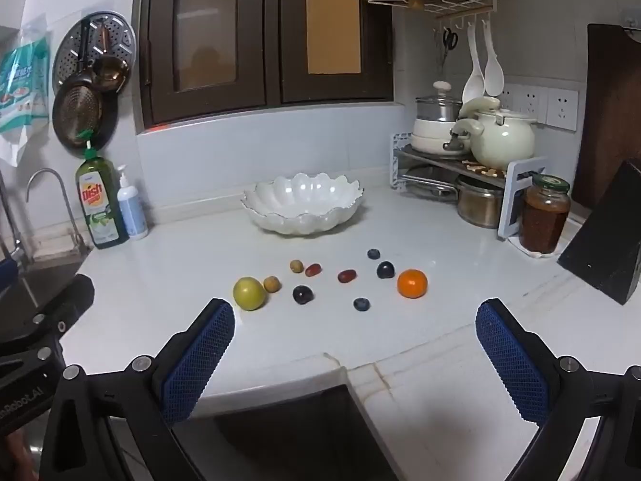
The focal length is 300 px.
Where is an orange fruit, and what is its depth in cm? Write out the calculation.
Location: (411, 284)
Edges: (397, 283), (427, 283)
Size in the image = 427 − 397 = 30 px
True size ≈ 4.5 cm
Depth = focal length × true size / size in the image = 300 × 4.5 / 30 = 45.0 cm
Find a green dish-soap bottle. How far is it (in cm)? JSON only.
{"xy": [101, 225], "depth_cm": 53.2}
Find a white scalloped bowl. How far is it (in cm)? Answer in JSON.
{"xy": [298, 205], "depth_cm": 76.2}
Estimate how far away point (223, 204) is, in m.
0.749
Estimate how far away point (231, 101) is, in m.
0.734
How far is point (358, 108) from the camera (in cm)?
81.4
